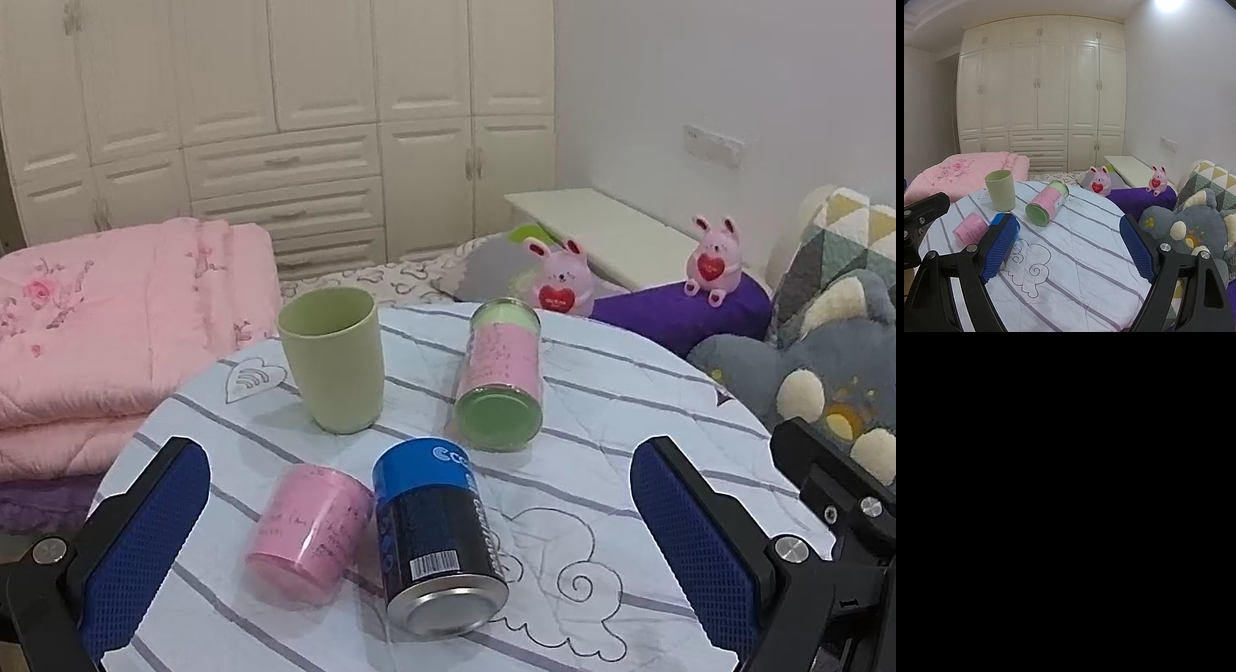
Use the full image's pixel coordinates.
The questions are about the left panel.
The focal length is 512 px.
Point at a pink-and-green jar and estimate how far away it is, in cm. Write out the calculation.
Pixel: (501, 377)
Endpoints: (460, 375), (541, 375)
Apparent span = 541 - 460 = 81 px
Real span ≈ 6.1 cm
Distance = focal length * real span / apparent span = 512 * 6.1 / 81 = 38.6 cm
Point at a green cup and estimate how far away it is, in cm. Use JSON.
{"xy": [333, 358], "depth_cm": 35.8}
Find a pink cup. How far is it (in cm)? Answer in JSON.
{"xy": [308, 534], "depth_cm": 25.1}
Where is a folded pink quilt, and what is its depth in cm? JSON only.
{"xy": [97, 330], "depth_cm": 87.4}
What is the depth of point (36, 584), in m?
0.052
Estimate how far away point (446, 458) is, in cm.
29.6
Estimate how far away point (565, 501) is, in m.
0.323
